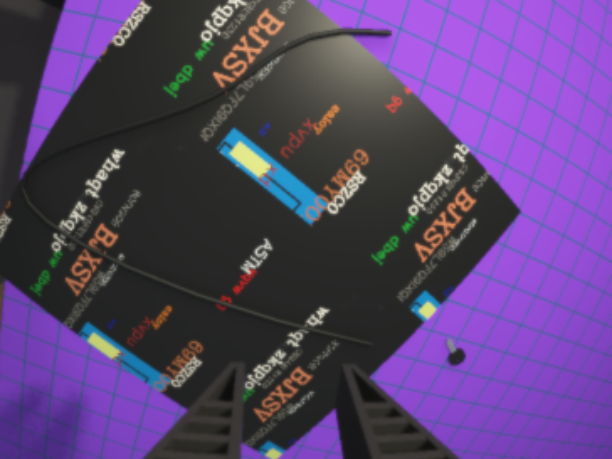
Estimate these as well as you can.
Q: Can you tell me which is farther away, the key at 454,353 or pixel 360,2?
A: The key at 454,353.
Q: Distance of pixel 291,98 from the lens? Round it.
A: 36 cm.
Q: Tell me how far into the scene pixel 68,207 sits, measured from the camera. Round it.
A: 36 cm.
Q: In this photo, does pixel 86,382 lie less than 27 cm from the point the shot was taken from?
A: No.
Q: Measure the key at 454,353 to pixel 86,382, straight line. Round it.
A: 40 cm.
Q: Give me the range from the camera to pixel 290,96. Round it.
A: 36 cm.
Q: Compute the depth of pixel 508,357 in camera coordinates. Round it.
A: 46 cm.
